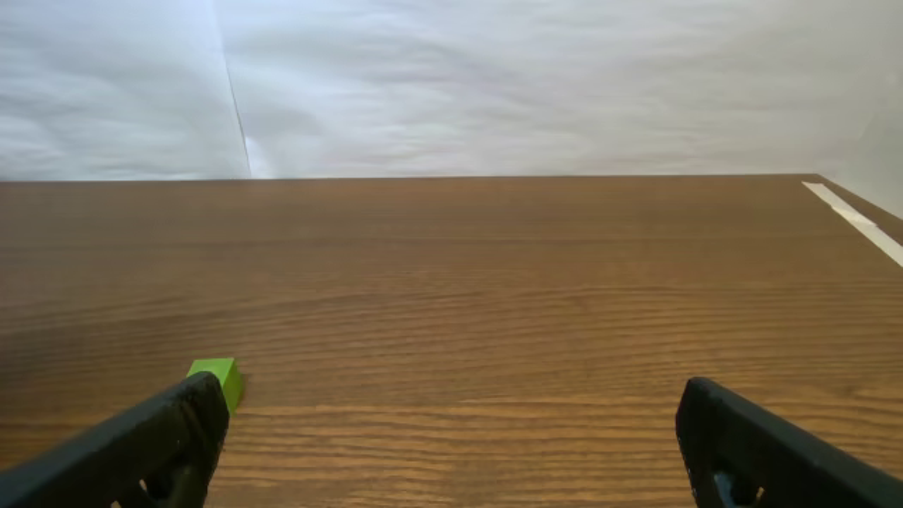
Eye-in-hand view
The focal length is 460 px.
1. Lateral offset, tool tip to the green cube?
Left by 15 cm.
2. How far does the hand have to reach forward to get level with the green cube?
13 cm.
